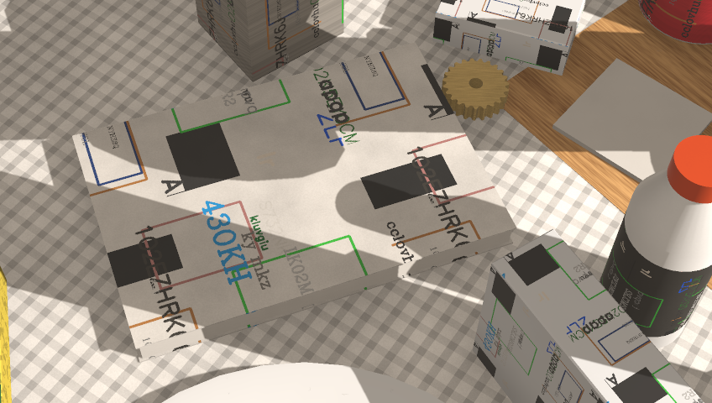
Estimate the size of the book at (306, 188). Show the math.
Physical size ≈ 22.2 cm
Opposite edges: (105, 249), (468, 140)
Size in pixels = sqrt((468 - 105)^2 + (249 - 140)^2) = 379 px
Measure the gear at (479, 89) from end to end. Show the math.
Physical size ≈ 4.1 cm
Opposite edges: (442, 85), (507, 93)
Size in pixels = sqrt((507 - 442)^2 + (93 - 85)^2) = 65 px
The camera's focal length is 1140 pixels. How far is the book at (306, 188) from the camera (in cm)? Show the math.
Distance from the camera = focal length * physical size / size in pixels = 1140 * 22.2 / 379 = 66.8 cm
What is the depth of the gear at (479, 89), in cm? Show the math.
Distance from the camera = focal length * physical size / size in pixels = 1140 * 4.1 / 65 = 71.9 cm
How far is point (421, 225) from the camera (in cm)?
64.7
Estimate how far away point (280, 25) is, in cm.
70.3
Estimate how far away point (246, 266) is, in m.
0.629
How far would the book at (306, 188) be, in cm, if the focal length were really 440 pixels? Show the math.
Distance from the camera = focal length * physical size / size in pixels = 440 * 22.2 / 379 = 25.8 cm
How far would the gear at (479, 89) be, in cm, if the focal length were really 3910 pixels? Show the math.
Distance from the camera = focal length * physical size / size in pixels = 3910 * 4.1 / 65 = 246.6 cm
